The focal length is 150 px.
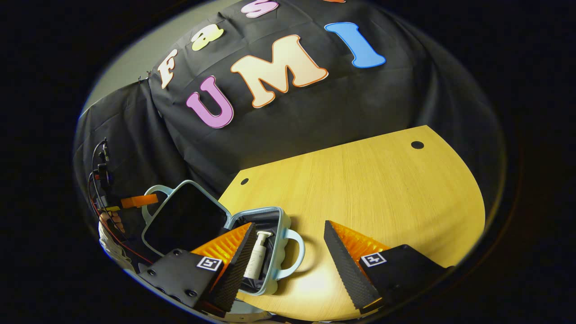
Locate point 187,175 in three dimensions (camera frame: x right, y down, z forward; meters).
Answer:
(-0.732, 0.078, 0.883)

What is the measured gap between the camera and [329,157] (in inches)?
24.47

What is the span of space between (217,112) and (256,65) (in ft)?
1.158

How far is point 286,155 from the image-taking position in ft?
2.574

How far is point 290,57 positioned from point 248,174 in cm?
74.7

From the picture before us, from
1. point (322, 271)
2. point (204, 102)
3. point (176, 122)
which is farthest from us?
point (176, 122)

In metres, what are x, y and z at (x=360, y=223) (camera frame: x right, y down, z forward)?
(0.179, 0.160, 0.299)

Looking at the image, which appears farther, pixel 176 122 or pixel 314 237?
pixel 176 122

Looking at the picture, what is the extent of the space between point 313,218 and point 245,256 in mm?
323

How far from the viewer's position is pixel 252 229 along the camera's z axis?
13.5 centimetres

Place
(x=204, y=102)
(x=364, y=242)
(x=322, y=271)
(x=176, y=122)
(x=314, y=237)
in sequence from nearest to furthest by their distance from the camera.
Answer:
(x=364, y=242), (x=322, y=271), (x=314, y=237), (x=204, y=102), (x=176, y=122)

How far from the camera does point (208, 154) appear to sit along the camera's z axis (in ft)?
2.908

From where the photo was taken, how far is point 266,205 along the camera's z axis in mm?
537

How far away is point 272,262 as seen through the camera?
0.249 meters

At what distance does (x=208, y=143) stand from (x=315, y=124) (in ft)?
2.197

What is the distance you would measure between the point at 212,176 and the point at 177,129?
0.487m

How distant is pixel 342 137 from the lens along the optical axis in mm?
653

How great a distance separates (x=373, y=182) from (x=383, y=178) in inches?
1.46

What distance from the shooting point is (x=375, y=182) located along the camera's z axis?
1.252 feet

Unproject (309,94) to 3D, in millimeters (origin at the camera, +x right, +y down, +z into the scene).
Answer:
(95, -355, 553)

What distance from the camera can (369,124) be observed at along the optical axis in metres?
0.572

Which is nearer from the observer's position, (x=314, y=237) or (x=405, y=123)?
(x=314, y=237)

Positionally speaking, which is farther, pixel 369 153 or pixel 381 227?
pixel 369 153
